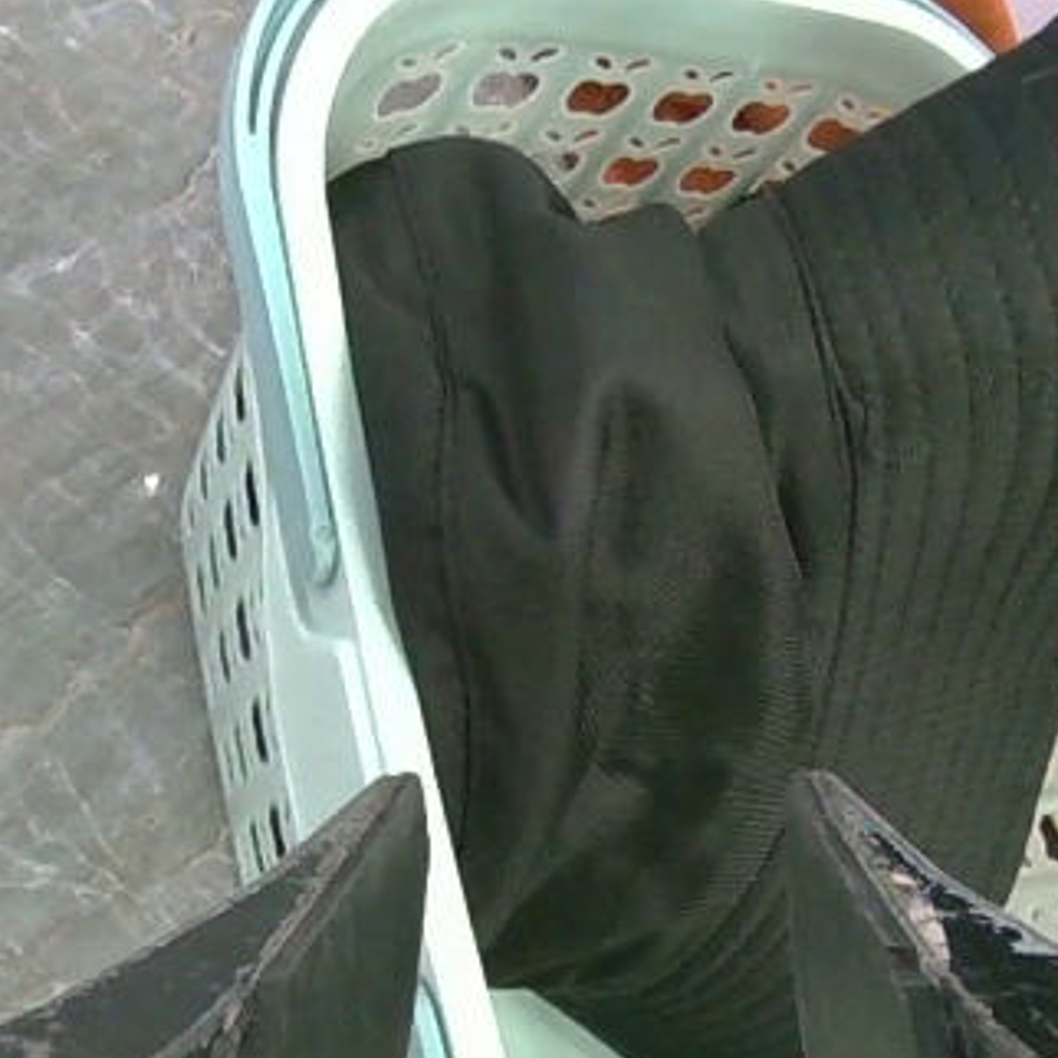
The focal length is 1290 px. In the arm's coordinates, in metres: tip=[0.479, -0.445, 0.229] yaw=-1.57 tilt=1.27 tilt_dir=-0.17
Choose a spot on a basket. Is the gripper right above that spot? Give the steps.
Basket: at (451, 8)
Going straight down, the gripper lands at: (206, 955)
Offset right in the picture ≈ -0.012 m (as if seen from straight overhead; perspective puts the point's pixel right of the landing spot)
Offset up in the picture ≈ 0.141 m
Picture right, in the arm's axes = (cos(yaw), sin(yaw)) = (cos(-1.57), sin(-1.57)) = (0.001, -1.000)
Picture up, in the arm's axes = (-sin(yaw), cos(yaw)) = (1.000, 0.001)
Move = offset right × picture right + offset up × picture up = -0.012 × (0.001, -1.000) + 0.141 × (1.000, 0.001) = (0.141, 0.012) m
New position = tip + move = (0.479, -0.445) + (0.141, 0.012) = (0.620, -0.433) m
Length of the move = √(0.141² + 0.012²) = 0.142 m
Lined up (within 0.02 m)? 0.142 ≥ 0.02, so no
